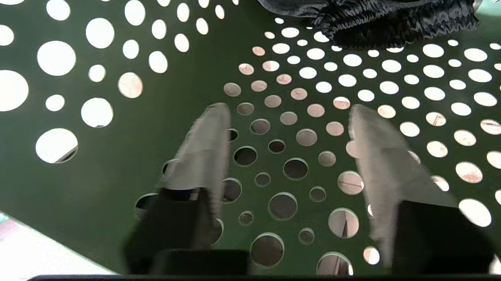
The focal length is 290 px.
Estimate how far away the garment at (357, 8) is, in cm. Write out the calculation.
True span ~ 18.4 cm
Opposite edges: (266, 8), (472, 8)
Apparent span = 472 - 266 = 206 px
Depth = focal length * true span / apparent span = 290 * 18.4 / 206 = 25.9 cm
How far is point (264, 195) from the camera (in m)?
0.189
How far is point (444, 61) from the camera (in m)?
0.259
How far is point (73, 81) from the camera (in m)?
0.168
